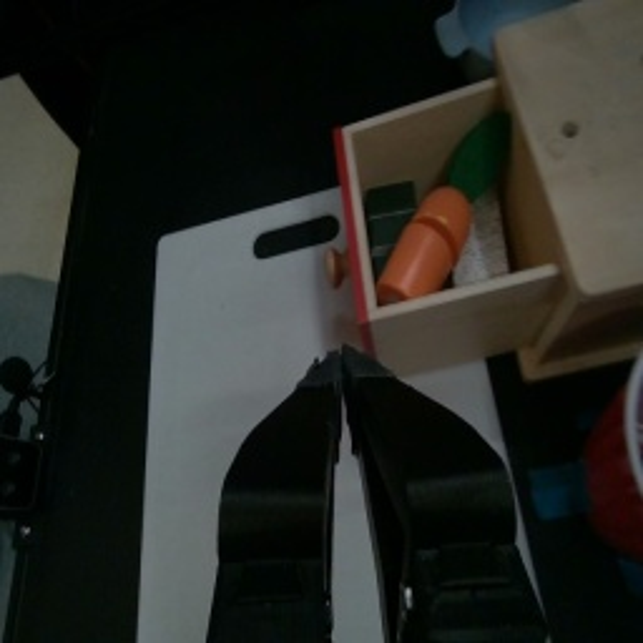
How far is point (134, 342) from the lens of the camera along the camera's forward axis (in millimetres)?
365

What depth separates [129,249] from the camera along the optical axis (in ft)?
1.33

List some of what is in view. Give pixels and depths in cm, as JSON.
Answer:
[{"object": "open red-fronted drawer", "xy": [453, 320], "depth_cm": 24.2}]

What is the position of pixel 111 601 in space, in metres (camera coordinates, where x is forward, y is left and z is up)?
(0.292, 0.158, -0.158)

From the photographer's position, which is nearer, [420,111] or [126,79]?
[420,111]

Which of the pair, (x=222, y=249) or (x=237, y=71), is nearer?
(x=222, y=249)

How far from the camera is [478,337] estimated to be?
266 millimetres

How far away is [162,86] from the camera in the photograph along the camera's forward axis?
0.49 metres

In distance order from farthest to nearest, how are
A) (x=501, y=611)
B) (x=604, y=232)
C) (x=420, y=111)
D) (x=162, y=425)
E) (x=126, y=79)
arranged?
(x=126, y=79) → (x=162, y=425) → (x=420, y=111) → (x=604, y=232) → (x=501, y=611)

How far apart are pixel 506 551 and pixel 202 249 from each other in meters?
0.35

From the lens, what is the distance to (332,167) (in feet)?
1.26

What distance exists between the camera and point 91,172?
458 mm

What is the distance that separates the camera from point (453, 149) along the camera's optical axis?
0.30 m

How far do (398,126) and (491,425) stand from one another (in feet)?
0.57

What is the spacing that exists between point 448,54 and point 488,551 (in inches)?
14.33

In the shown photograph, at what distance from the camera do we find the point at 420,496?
72 mm

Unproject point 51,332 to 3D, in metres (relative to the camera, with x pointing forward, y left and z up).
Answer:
(0.388, 0.270, -0.010)

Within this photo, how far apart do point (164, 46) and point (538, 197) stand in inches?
19.17
